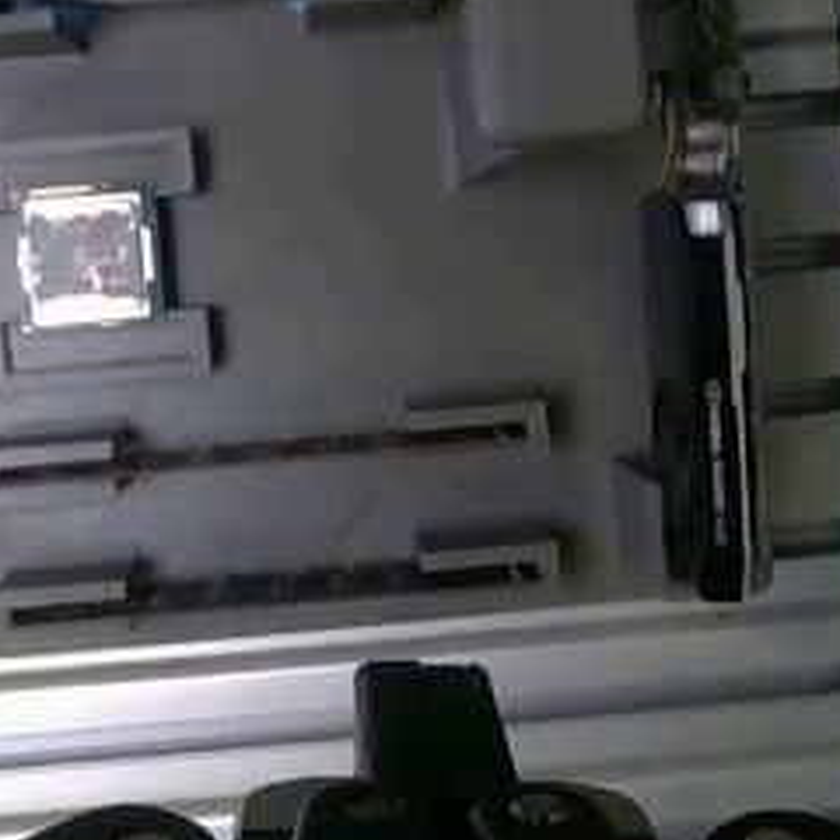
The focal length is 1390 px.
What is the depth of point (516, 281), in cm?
37.0
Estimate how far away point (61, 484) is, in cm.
36.3
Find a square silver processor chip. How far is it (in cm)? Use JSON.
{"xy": [89, 257], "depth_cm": 35.8}
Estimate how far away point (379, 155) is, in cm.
36.9
